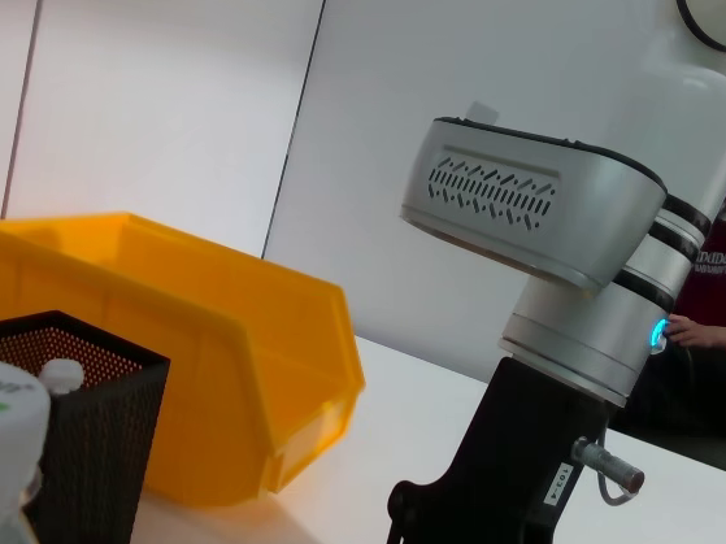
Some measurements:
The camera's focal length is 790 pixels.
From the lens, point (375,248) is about 33.7 inches away.
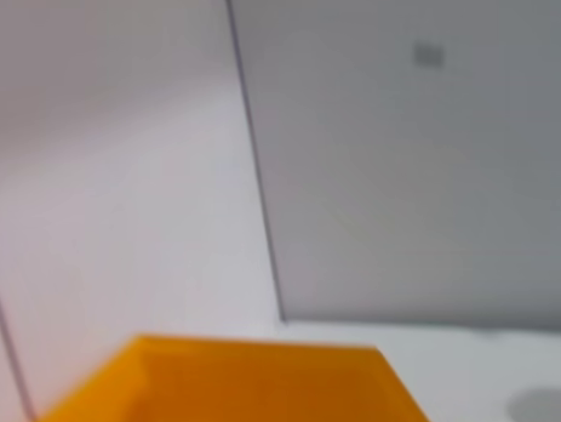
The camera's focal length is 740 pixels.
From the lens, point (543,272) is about 28.9 inches away.
